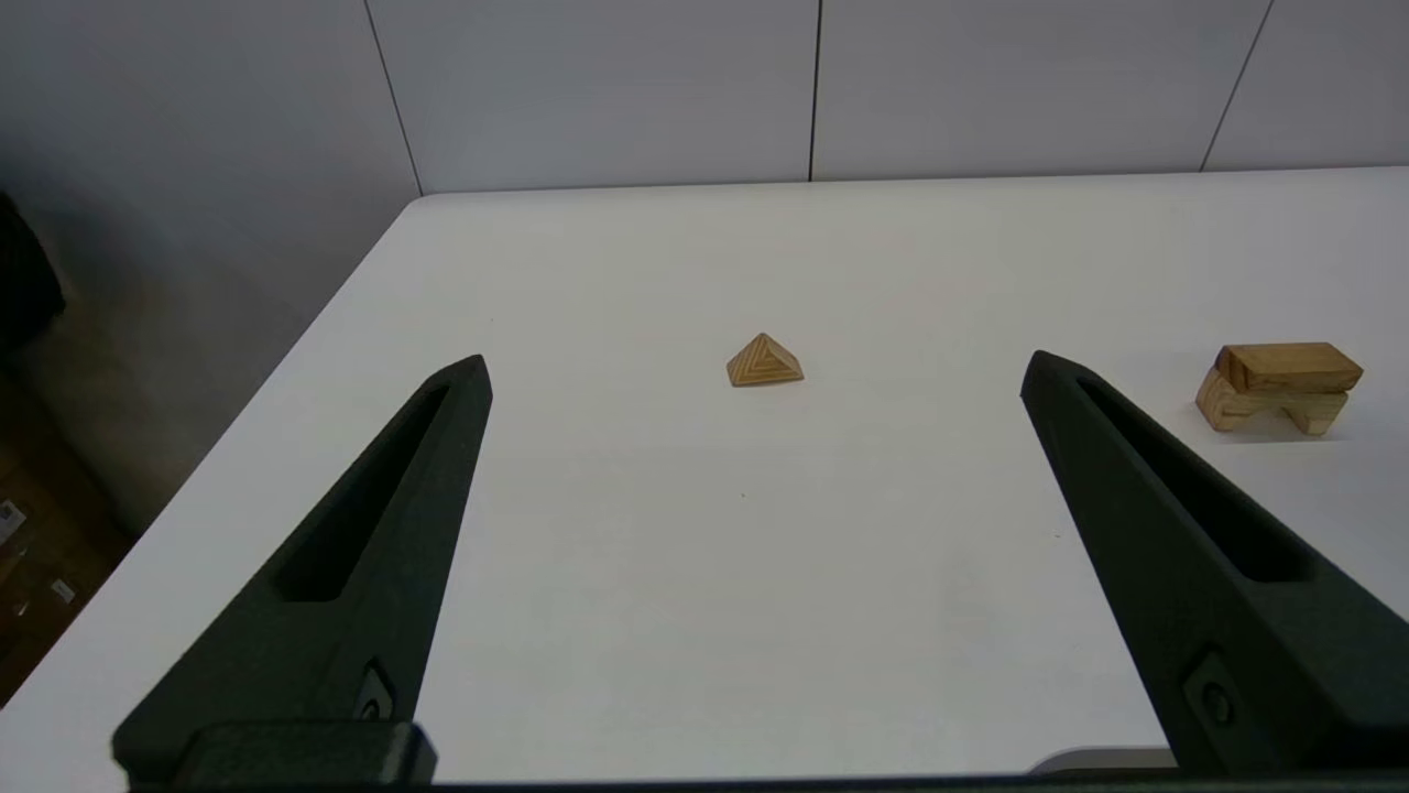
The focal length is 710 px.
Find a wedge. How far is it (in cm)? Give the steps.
Location: (765, 361)
Edges: (726, 364), (793, 355)
Size in the image = √((793 − 726)² + (364 − 355)²) = 68 px
Actual size ≈ 4.4 cm
Depth = focal length × actual size ÷ size in the image = 710 × 4.4 ÷ 68 = 45.9 cm
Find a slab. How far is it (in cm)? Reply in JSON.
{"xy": [1289, 368], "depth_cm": 38.9}
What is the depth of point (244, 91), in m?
0.659
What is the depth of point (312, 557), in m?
0.081
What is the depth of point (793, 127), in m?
0.682
